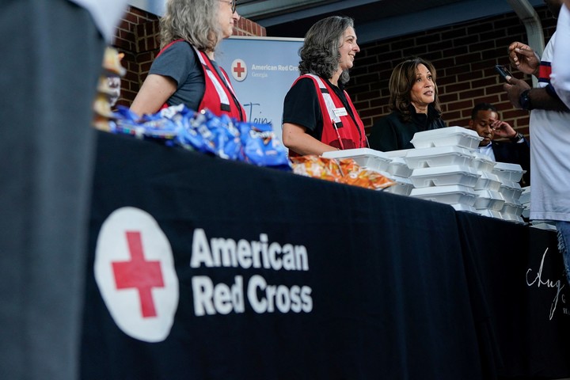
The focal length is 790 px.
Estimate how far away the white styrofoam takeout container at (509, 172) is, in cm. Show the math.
Edge pixels: (493, 167), (523, 175)
Physical size ≈ 14.4 cm
Size in pixels = √((523 − 493)² + (175 − 167)²) = 31 px
Depth = focal length × physical size / size in pixels = 790 × 14.4 / 31 = 367.0 cm
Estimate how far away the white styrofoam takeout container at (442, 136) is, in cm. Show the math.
Edge pixels: (413, 136), (482, 138)
Physical size ≈ 28.6 cm
Size in pixels = √((482 − 413)² + (138 − 136)²) = 69 px
Depth = focal length × physical size / size in pixels = 790 × 28.6 / 69 = 327.4 cm
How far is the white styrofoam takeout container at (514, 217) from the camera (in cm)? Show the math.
Edge pixels: (501, 215), (523, 220)
Physical size ≈ 10.3 cm
Size in pixels = √((523 − 501)² + (220 − 215)²) = 23 px
Depth = focal length × physical size / size in pixels = 790 × 10.3 / 23 = 353.8 cm
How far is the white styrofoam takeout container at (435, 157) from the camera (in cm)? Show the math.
Edge pixels: (404, 159), (473, 156)
Physical size ≈ 28.1 cm
Size in pixels = √((473 − 404)² + (159 − 156)²) = 69 px
Depth = focal length × physical size / size in pixels = 790 × 28.1 / 69 = 321.7 cm
